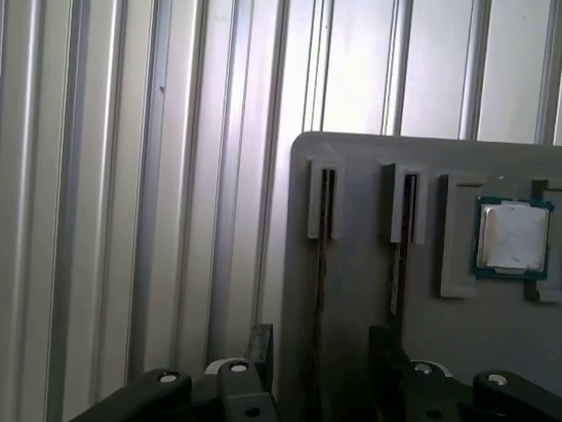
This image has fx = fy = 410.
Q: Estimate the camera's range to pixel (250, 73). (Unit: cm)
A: Around 19.7 centimeters.
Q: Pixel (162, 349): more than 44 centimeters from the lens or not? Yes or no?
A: No.
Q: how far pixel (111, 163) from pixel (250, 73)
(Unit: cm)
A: Around 8.1 centimeters.
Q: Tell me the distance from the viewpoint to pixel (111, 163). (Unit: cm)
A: Around 20.0 centimeters.
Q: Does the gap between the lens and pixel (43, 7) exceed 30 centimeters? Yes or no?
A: No.
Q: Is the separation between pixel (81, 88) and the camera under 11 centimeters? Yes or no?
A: No.
